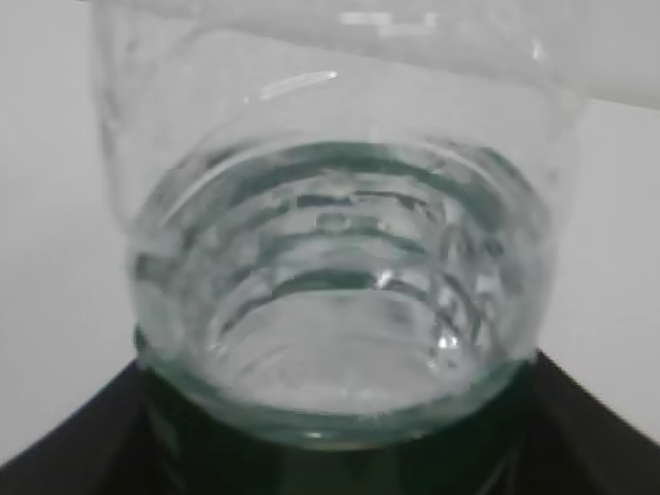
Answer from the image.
For this photo, is pixel x=19, y=303 or pixel x=502, y=138 closer to the camera? pixel x=19, y=303
camera to pixel x=648, y=333 distance pls
I need it in cm. 29.1
Estimate the distance that separates pixel x=619, y=473 and pixel x=648, y=333. I need it in cm. 24.0
Of pixel x=619, y=473 and pixel x=631, y=233, which one is farther from the camera? pixel x=631, y=233
From the camera's point of view, is pixel x=36, y=202 more than 79 cm away? Reply YES or NO. NO
